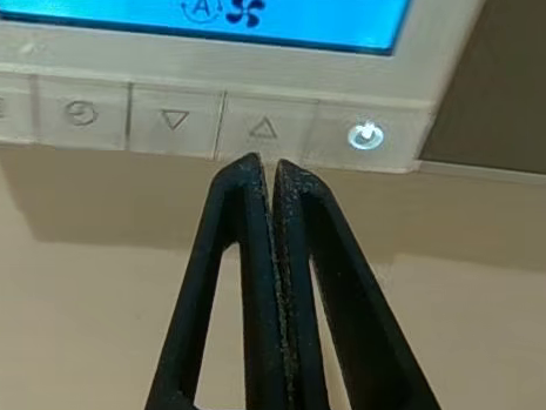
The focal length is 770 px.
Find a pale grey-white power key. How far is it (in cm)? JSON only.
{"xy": [176, 116], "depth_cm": 13.5}
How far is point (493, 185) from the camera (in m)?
0.17
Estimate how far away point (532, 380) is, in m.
0.23
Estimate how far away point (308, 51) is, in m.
0.13
